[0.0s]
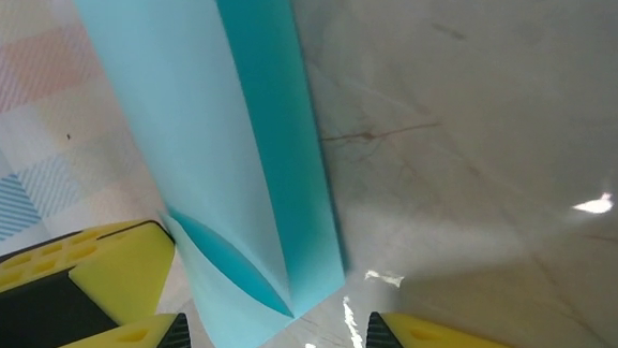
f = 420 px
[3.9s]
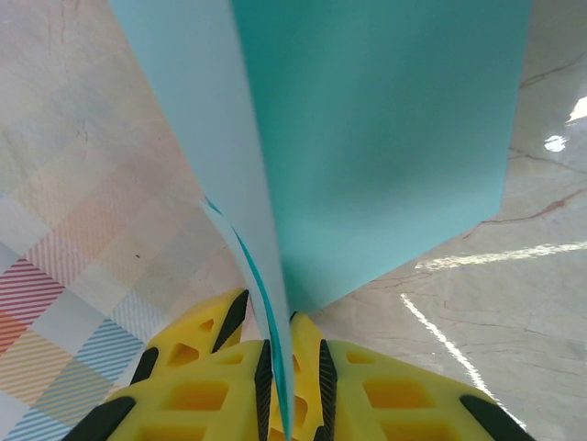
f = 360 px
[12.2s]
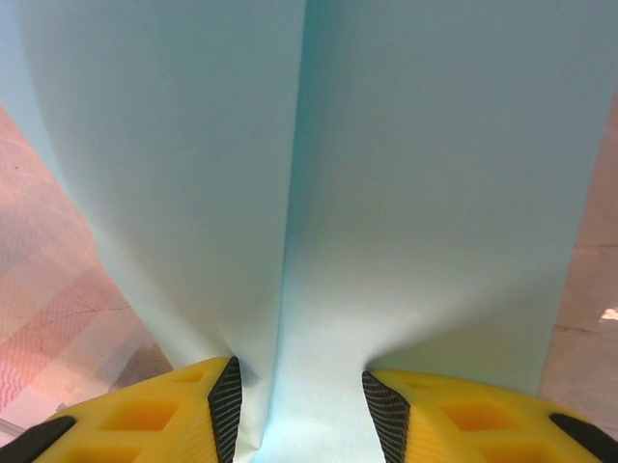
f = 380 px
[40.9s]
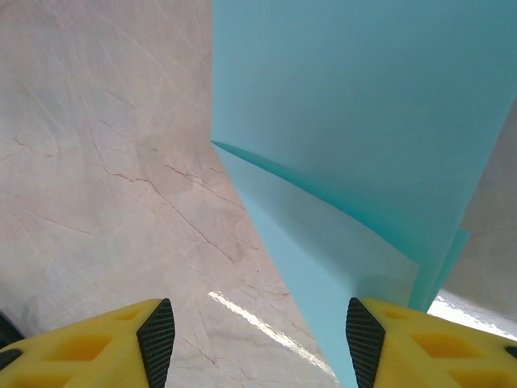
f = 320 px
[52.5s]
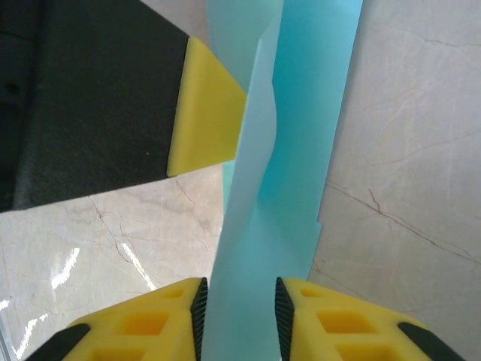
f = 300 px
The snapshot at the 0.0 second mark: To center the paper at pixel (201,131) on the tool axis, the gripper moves 2 centimeters left and 4 centimeters up.
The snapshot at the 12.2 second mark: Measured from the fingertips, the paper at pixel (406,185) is 6 centimeters away.
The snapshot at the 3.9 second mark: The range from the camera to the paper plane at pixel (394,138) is 9 centimeters.
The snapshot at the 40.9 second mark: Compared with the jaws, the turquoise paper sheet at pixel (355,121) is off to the right.
